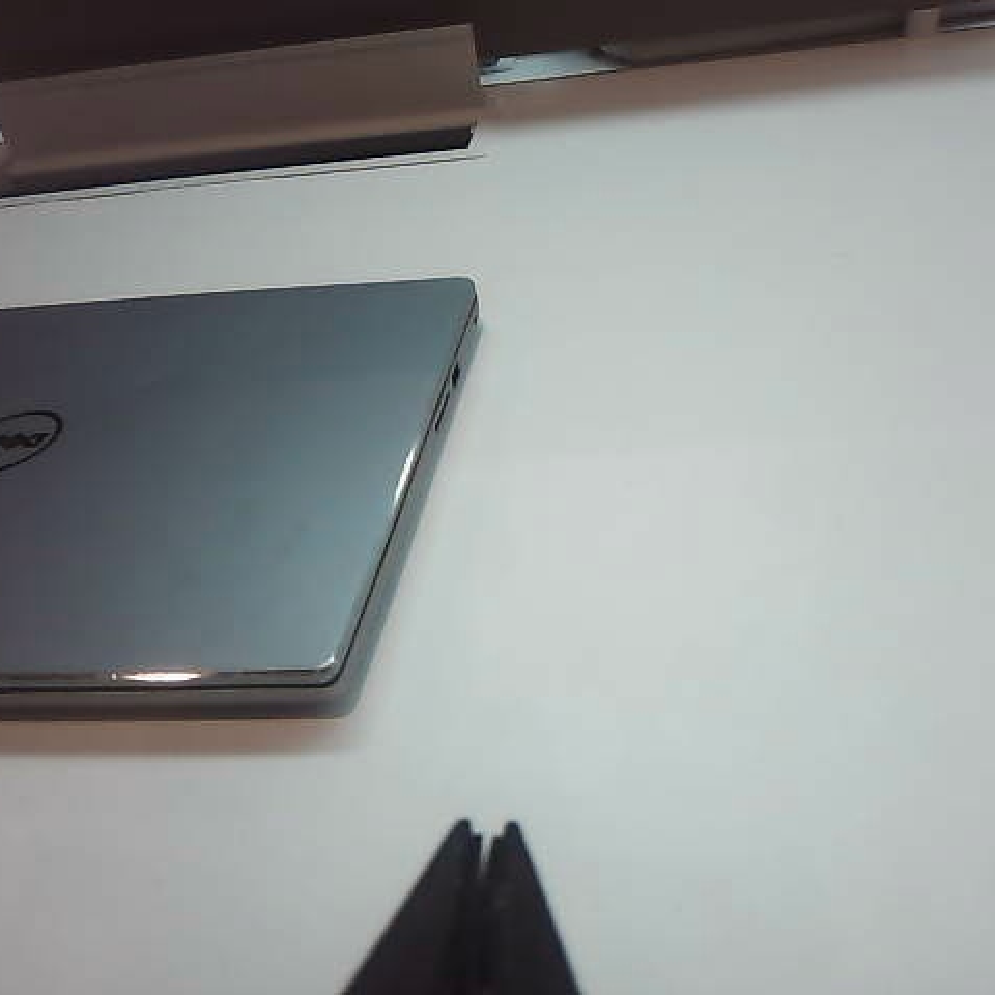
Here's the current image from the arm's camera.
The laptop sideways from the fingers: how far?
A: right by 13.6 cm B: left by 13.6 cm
B: left by 13.6 cm
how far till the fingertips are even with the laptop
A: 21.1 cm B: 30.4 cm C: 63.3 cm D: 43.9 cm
A: 21.1 cm
